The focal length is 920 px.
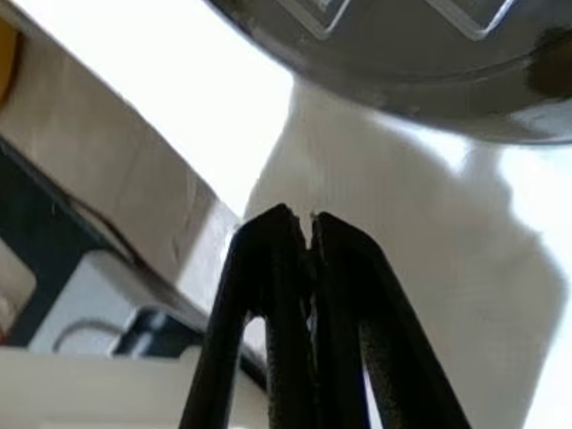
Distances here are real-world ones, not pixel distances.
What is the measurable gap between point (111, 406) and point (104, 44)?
9.09 inches

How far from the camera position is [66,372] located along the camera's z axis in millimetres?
328

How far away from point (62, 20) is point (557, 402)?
32.8 cm

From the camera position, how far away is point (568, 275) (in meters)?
0.359

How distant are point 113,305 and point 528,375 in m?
0.212

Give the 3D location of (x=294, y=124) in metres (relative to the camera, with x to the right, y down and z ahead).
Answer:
(0.003, -0.040, 0.424)

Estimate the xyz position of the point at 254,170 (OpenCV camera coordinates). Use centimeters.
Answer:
(-1.6, -2.0, 44.1)

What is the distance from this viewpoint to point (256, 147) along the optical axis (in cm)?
43.9

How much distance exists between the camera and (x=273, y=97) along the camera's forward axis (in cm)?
42.9

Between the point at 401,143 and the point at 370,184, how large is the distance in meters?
0.023

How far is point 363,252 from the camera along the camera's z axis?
115 millimetres

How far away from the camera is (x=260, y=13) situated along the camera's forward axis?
20.5cm

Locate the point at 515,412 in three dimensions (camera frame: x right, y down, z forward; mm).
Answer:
(91, 80, 373)

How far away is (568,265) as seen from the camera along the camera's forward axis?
14.11 inches

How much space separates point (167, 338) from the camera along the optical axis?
0.464 metres

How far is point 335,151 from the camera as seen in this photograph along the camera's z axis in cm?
41.4
